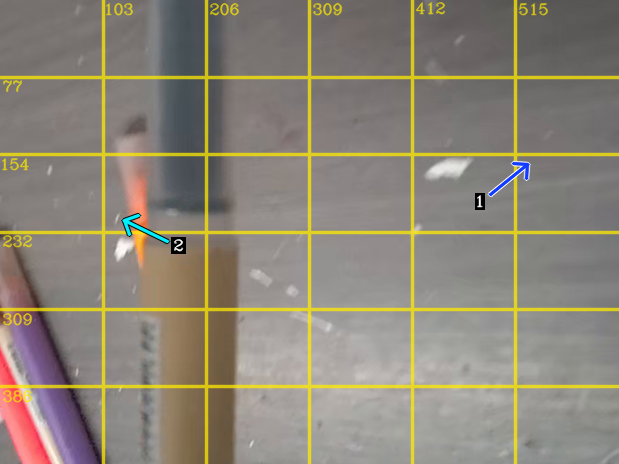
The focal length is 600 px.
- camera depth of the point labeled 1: 208 mm
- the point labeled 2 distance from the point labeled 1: 155 mm
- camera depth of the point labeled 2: 251 mm
